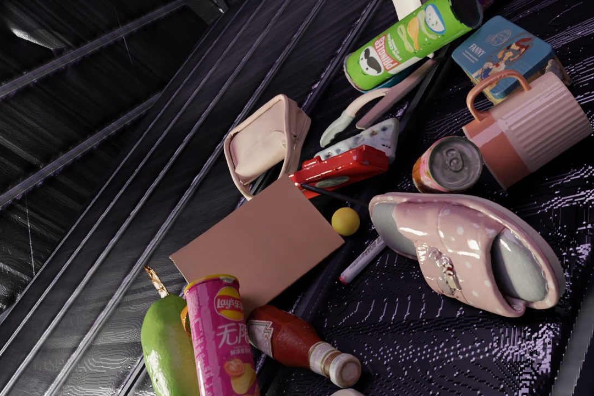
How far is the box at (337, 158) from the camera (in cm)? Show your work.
Opposite edges: (292, 181), (399, 130)
Real size ≈ 18.7 cm
Size in the image = √((399 − 292)² + (181 − 130)²) = 119 px
Focal length ≈ 500 px
Distance = focal length × real size ÷ size in the image = 500 × 18.7 ÷ 119 = 78.6 cm
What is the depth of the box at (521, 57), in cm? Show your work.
Opposite edges: (451, 55), (571, 82)
Real size ≈ 16.1 cm
Size in the image = √((571 − 451)² + (82 − 55)²) = 123 px
Distance = focal length × real size ÷ size in the image = 500 × 16.1 ÷ 123 = 65.4 cm
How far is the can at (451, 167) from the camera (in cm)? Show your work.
Opposite edges: (413, 165), (483, 165)
Real size ≈ 7.8 cm
Size in the image = 483 − 413 = 70 px
Distance = focal length × real size ÷ size in the image = 500 × 7.8 ÷ 70 = 55.7 cm
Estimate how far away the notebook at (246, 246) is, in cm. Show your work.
Opposite edges: (189, 281), (307, 198)
Real size ≈ 20.9 cm
Size in the image = √((307 − 189)² + (281 − 198)²) = 144 px
Distance = focal length × real size ÷ size in the image = 500 × 20.9 ÷ 144 = 72.6 cm
